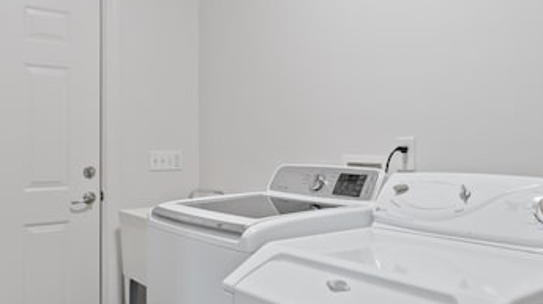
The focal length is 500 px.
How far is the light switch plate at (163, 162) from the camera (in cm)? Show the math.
Endpoints: (148, 160), (182, 160)
True span ≈ 19.6 cm
Span in the image = 182 - 148 = 34 px
Distance = focal length * true span / span in the image = 500 * 19.6 / 34 = 288.2 cm
